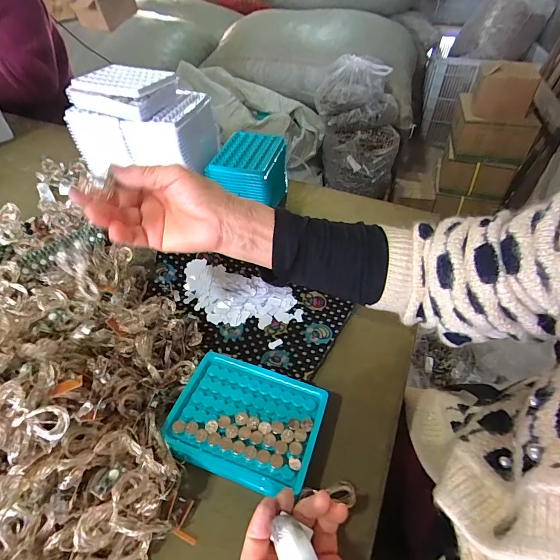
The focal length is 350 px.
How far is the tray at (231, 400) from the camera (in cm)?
33.3
